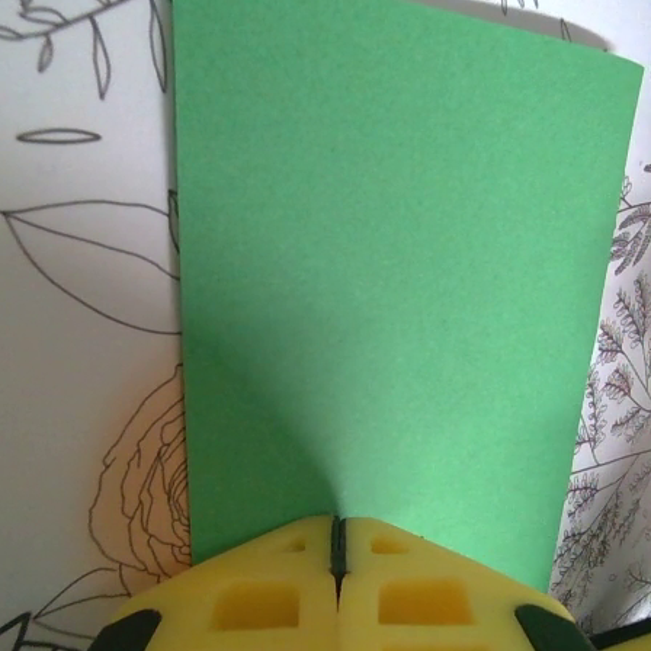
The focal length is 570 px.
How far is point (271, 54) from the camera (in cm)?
7.1
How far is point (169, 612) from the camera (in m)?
0.063
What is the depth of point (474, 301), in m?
0.105
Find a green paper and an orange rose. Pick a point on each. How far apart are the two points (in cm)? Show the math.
Green paper: at (401, 169), depth: about 8.8 cm
Orange rose: at (140, 522), depth: about 7.2 cm
Offset across the image: about 6.1 cm
Depth offset = 8.8 - 7.2 = 1.6 cm
Total distance = sqrt(offset across the image^2 + depth offset^2) = sqrt(6.1^2 + 1.6^2) = 6.3 cm
